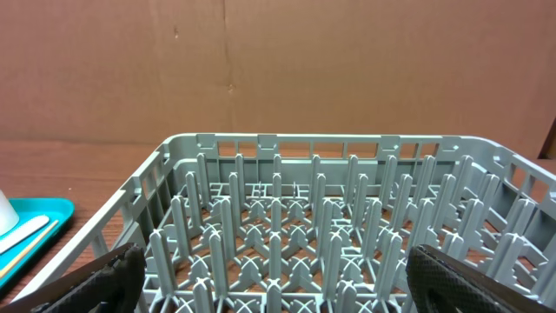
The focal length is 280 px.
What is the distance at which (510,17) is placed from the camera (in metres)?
0.49

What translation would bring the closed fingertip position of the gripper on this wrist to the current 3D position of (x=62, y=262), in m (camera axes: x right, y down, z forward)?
(-0.153, 0.042, 0.107)

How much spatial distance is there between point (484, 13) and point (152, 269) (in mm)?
658

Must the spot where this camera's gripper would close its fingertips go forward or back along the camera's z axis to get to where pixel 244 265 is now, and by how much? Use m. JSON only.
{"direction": "forward", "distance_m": 0.209}

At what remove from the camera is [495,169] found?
1.211ft

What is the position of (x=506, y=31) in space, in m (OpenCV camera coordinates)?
(0.419, -0.224, 0.505)

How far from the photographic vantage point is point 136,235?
0.30 meters

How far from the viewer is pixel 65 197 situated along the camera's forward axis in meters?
0.46

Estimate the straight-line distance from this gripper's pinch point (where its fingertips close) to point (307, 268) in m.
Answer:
0.22

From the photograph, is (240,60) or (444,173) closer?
(444,173)

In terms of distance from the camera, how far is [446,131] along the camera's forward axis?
599mm

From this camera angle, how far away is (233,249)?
32.8cm

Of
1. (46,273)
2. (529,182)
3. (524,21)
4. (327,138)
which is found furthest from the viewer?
(524,21)

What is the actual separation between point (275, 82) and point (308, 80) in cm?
6.7

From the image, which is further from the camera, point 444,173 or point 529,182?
point 444,173

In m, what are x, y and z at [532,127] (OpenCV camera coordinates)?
(0.534, -0.058, 0.581)

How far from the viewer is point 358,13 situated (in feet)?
1.67

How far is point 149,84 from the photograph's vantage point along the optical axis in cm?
59.8

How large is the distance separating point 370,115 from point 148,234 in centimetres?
47.1

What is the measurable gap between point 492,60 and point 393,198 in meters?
0.35

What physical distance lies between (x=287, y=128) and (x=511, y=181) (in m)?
0.39

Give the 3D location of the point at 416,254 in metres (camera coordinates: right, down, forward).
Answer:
(0.045, 0.032, 0.090)

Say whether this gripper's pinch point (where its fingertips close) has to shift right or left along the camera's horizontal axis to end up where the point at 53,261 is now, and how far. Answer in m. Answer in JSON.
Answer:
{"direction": "left", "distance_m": 0.161}

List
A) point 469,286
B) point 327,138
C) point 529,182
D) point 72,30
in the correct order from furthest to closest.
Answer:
point 72,30 → point 327,138 → point 529,182 → point 469,286

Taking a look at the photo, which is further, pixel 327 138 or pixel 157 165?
pixel 327 138

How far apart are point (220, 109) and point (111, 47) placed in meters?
0.25

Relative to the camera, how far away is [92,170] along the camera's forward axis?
0.54 m
